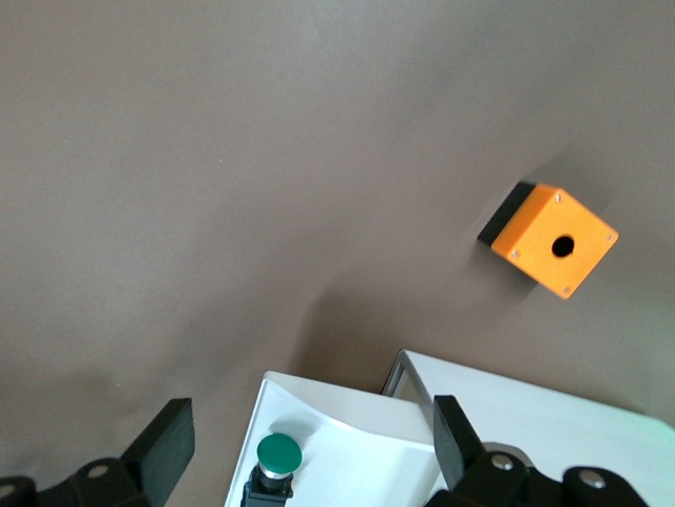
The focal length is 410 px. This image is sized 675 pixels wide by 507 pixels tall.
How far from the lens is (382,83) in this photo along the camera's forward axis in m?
0.35

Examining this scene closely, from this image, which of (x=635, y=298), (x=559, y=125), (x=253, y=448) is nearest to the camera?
(x=253, y=448)

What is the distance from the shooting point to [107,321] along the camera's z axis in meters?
0.40

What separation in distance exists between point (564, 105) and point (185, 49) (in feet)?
1.11

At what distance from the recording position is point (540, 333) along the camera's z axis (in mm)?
450

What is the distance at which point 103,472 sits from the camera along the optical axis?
0.334ft

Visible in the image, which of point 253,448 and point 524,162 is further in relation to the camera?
point 524,162

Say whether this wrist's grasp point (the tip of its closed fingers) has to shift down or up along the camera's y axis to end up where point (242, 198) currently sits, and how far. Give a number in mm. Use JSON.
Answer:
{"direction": "up", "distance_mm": 112}

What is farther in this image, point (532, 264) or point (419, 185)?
point (419, 185)

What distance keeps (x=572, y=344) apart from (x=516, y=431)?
0.557 ft

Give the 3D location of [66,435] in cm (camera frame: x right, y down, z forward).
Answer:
(-29.0, 19.2, 43.0)

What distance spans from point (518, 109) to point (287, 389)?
1.049 feet

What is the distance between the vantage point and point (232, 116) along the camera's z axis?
350 millimetres

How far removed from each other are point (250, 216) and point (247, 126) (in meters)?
0.08

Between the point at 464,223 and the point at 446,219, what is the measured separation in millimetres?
19

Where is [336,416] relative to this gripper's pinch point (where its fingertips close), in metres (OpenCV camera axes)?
(0.008, 0.061, 0.140)

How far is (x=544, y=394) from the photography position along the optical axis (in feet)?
1.47

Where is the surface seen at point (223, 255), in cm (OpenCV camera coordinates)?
(-11.1, 0.0, 38.7)

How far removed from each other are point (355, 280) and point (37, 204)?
296mm

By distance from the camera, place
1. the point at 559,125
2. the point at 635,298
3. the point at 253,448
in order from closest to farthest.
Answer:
1. the point at 253,448
2. the point at 559,125
3. the point at 635,298

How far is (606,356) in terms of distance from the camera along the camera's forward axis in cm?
46.9

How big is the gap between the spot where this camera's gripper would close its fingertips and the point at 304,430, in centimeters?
20.8

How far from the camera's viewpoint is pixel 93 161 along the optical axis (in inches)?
13.78

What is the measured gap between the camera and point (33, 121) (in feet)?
1.10

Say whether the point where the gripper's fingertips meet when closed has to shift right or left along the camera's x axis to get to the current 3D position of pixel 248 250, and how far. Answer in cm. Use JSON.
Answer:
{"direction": "left", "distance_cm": 7.6}

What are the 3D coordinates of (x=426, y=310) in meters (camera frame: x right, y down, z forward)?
(0.090, 0.057, 0.426)

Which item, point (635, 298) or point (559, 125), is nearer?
point (559, 125)
